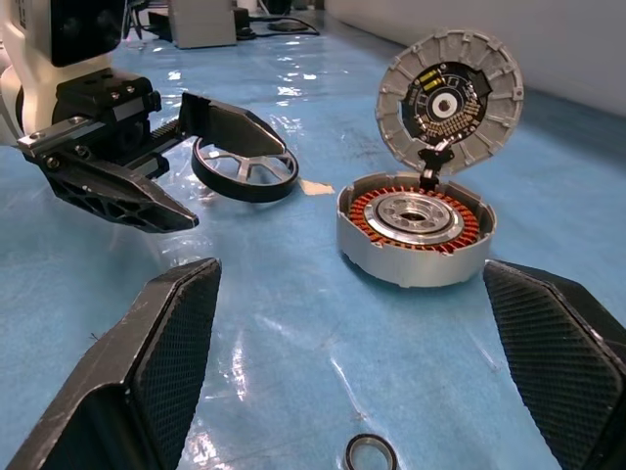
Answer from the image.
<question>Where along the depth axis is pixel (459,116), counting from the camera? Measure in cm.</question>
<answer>Approx. 24.0 cm.</answer>
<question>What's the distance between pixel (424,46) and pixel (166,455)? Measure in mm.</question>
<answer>Approx. 239 mm.</answer>
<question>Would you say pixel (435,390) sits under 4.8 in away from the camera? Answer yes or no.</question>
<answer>No.</answer>
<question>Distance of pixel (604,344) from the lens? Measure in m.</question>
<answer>Approx. 0.063 m.</answer>
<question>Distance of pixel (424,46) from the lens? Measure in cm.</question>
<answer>Approx. 22.7 cm.</answer>
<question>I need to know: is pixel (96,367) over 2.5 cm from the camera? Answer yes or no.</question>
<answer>Yes.</answer>
